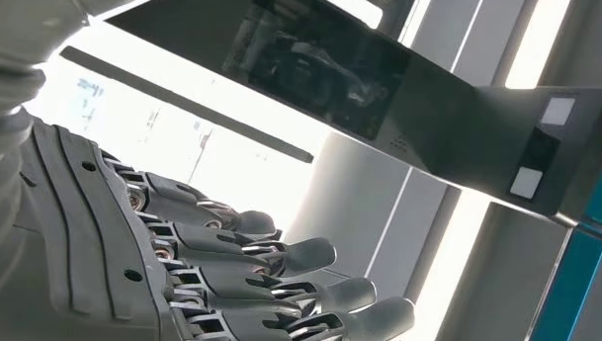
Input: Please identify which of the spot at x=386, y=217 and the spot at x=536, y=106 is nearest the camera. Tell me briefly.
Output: The spot at x=536, y=106.
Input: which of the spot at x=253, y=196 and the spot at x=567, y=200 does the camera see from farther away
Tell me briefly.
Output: The spot at x=253, y=196.
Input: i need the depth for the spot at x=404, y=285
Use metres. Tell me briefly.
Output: Looks like 2.37 meters.
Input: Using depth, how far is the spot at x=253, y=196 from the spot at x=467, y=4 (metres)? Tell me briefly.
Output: Approximately 1.67 meters.
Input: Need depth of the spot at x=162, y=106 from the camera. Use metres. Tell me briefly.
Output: About 2.21 meters.
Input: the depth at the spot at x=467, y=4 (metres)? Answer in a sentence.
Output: It's 2.43 meters away.
